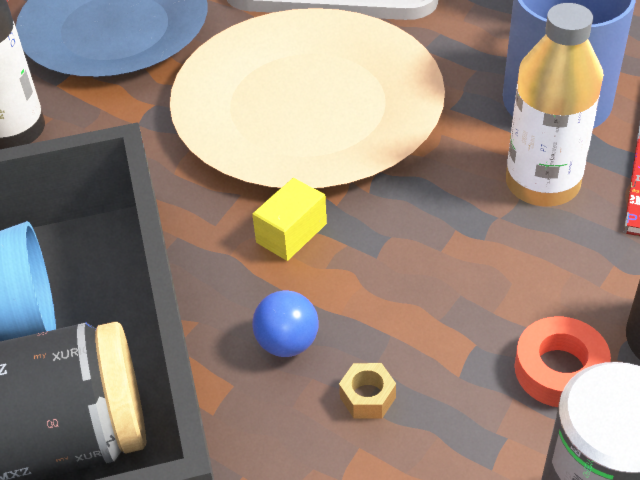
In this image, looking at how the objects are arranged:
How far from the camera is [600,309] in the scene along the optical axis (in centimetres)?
73.3

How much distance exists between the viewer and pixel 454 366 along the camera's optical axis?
706 millimetres

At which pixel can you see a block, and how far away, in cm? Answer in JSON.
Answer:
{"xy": [290, 218], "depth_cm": 75.7}

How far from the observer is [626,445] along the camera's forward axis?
1.718ft

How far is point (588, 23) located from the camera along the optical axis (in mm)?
698

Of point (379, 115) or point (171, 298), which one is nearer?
point (171, 298)

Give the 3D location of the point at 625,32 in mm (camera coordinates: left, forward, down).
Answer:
(-233, 798, -158)

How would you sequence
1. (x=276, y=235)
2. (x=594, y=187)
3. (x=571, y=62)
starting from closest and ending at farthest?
(x=571, y=62) < (x=276, y=235) < (x=594, y=187)

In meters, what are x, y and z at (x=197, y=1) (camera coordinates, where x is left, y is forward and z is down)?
(0.114, 0.971, -0.221)

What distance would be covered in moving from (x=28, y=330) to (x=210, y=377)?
0.124 metres

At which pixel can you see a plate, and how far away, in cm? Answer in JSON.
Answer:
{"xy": [307, 98], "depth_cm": 89.0}

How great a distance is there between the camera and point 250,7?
3.211 feet

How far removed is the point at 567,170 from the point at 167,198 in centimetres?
30.8

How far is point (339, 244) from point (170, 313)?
0.576 ft

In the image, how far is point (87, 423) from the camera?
60.6 centimetres

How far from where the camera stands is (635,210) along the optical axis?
78.1 centimetres

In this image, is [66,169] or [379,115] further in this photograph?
[379,115]

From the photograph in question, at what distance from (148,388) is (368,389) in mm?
147

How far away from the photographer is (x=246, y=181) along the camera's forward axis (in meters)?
0.808
